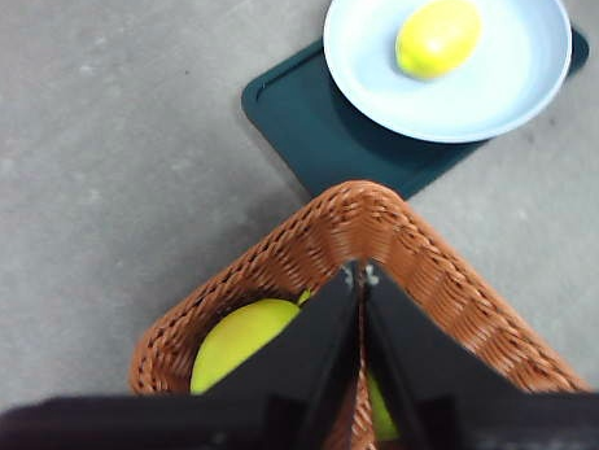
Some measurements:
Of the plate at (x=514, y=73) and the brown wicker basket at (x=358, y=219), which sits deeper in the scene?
the plate

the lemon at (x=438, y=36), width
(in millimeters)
74 mm

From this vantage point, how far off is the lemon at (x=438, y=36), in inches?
17.9 in

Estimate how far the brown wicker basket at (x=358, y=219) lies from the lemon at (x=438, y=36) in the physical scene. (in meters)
0.159 m

